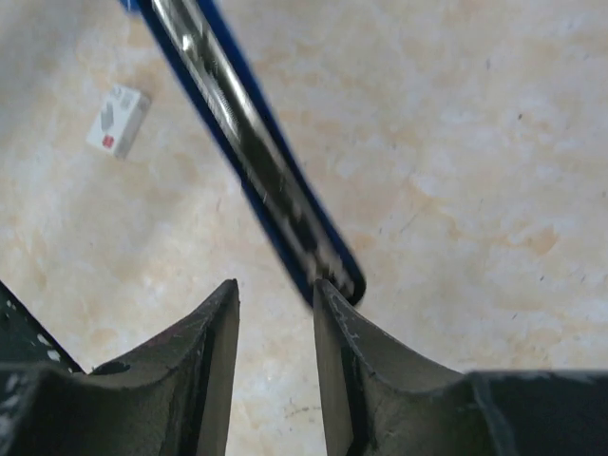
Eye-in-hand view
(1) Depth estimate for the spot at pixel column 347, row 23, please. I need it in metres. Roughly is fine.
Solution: 0.31
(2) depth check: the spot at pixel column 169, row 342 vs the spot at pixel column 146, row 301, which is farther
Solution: spot at pixel column 146, row 301
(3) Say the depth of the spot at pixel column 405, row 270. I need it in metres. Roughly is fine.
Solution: 0.28
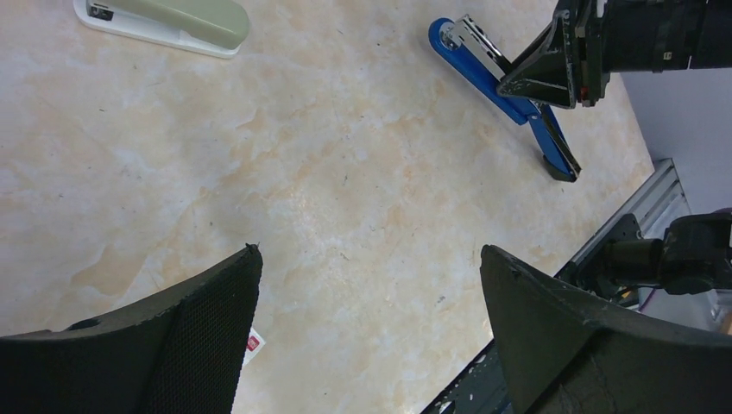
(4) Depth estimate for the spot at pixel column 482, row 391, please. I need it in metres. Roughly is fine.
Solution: 0.39
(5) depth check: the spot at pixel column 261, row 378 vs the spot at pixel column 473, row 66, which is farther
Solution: spot at pixel column 473, row 66
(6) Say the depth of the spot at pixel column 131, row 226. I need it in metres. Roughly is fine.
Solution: 0.25
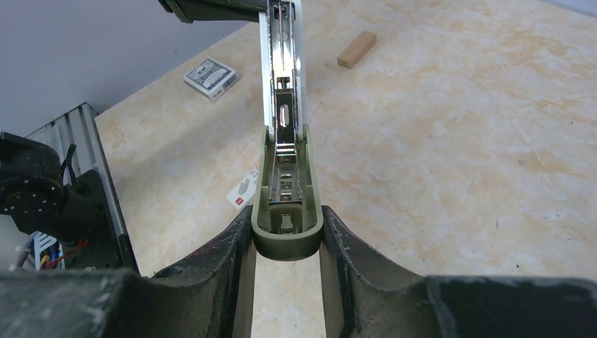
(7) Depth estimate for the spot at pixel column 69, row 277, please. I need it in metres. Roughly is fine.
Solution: 0.03
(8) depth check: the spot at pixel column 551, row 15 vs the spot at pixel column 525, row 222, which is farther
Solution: spot at pixel column 551, row 15
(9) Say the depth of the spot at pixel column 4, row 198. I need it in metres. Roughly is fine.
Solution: 0.32
